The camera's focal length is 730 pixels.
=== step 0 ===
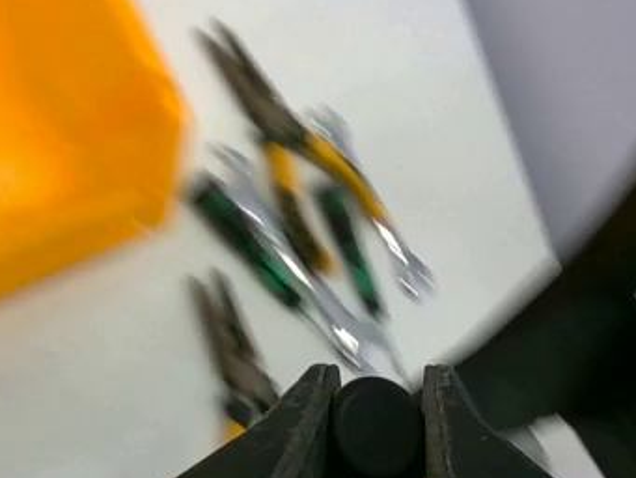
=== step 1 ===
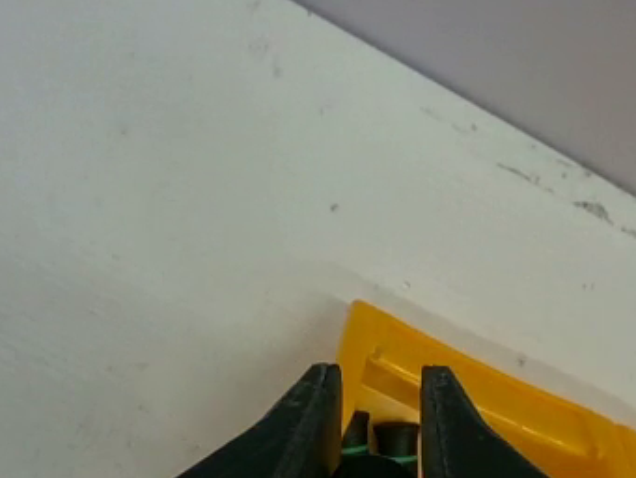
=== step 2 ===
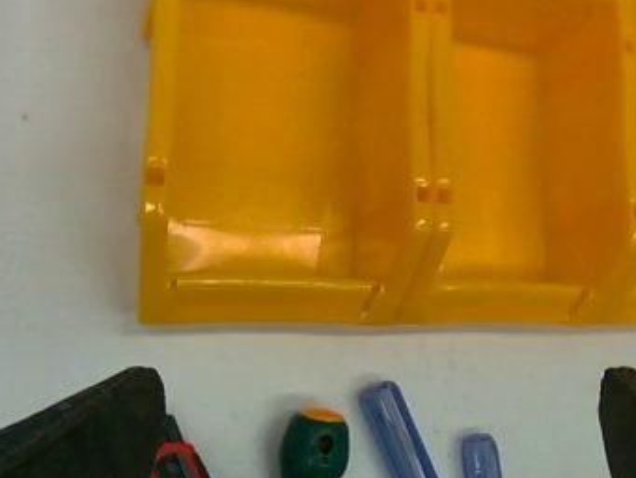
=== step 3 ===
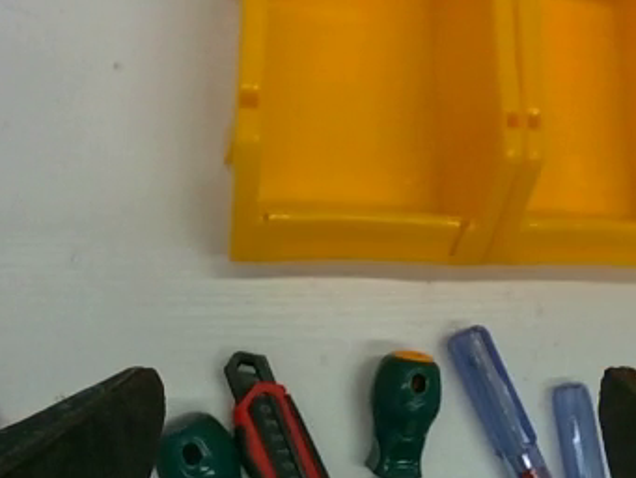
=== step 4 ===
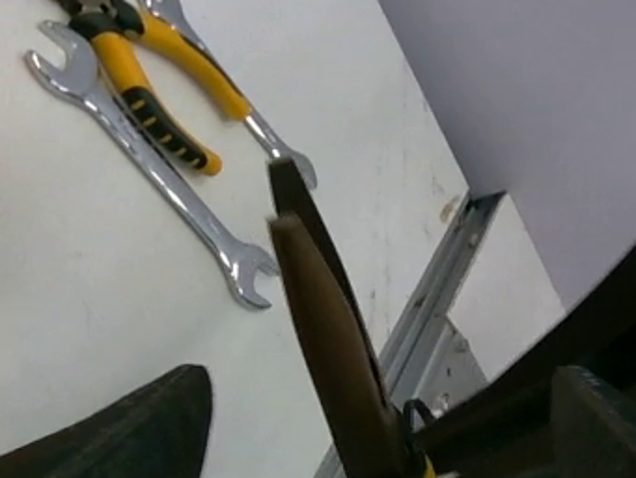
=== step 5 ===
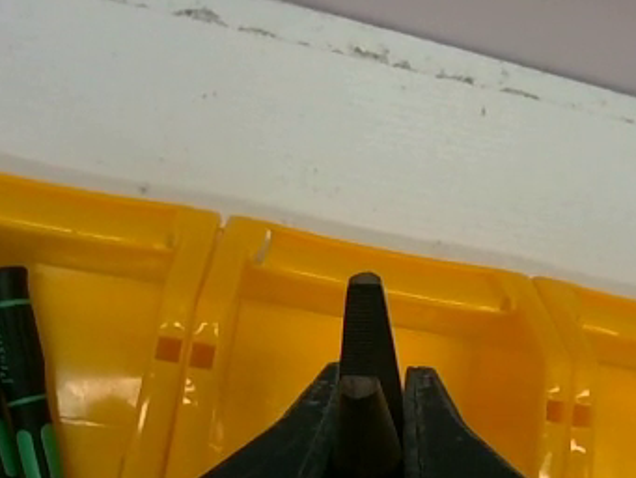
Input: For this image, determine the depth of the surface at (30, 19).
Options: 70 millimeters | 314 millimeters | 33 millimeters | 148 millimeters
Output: 314 millimeters
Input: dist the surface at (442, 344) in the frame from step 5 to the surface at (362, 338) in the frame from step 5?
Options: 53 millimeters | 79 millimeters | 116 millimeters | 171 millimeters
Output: 171 millimeters
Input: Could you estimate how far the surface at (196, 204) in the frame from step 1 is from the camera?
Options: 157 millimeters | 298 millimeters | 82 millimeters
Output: 298 millimeters
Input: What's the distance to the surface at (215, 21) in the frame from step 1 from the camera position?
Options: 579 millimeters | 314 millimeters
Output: 314 millimeters
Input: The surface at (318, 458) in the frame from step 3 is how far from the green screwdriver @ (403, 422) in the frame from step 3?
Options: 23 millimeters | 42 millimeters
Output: 42 millimeters
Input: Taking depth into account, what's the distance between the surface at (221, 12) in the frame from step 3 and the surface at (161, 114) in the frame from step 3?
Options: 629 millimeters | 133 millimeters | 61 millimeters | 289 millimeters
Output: 61 millimeters
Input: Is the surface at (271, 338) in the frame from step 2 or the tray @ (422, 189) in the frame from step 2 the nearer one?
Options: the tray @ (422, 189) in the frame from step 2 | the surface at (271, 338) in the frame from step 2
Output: the tray @ (422, 189) in the frame from step 2
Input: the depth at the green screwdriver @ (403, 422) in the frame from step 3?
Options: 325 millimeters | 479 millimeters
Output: 325 millimeters
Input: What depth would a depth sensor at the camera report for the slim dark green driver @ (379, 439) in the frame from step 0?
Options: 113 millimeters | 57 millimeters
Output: 113 millimeters
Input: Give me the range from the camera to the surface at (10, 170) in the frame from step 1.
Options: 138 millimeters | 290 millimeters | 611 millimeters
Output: 290 millimeters
